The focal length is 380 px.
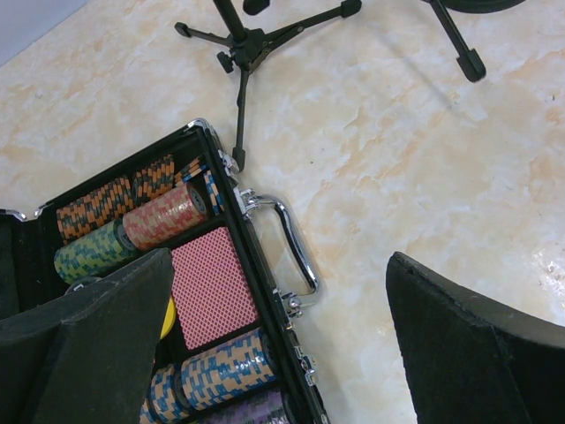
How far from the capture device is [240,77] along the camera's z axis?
0.41m

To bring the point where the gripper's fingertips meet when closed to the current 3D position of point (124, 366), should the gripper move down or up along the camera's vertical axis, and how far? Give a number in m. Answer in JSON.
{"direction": "down", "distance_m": 0.023}

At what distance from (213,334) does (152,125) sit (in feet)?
0.80

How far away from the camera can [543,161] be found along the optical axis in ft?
0.99

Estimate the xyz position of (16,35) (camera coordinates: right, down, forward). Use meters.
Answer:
(-0.389, -0.258, 0.544)

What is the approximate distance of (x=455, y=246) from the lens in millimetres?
301

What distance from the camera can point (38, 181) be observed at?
44.7cm

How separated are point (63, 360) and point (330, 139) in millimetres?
314

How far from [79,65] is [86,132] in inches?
4.34

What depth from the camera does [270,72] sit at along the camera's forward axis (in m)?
0.40

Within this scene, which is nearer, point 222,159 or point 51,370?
point 51,370

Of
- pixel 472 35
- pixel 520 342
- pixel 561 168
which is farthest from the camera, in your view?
pixel 472 35

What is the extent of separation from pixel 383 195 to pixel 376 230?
0.03 metres

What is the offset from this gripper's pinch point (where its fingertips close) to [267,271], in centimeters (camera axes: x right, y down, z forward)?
(-1.0, 2.8, 15.2)

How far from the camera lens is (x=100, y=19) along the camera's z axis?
509 mm

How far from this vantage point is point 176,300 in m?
0.32

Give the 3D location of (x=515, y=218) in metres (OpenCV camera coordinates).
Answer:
(0.179, 0.005, 0.295)

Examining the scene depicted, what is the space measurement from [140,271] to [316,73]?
32.2 centimetres

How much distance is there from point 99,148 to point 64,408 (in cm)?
41.4

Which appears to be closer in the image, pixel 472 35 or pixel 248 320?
pixel 248 320

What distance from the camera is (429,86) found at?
13.73 inches

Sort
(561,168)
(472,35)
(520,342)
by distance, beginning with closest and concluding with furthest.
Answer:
(520,342) → (561,168) → (472,35)

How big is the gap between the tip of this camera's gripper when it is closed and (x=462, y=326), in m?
0.08

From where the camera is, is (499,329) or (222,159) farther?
(222,159)

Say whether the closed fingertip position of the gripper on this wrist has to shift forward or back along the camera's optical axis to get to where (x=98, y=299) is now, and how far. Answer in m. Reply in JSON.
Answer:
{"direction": "back", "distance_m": 0.056}

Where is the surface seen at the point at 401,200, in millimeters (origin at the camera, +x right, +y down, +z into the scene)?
(100, -9, 323)

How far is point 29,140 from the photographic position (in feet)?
1.55
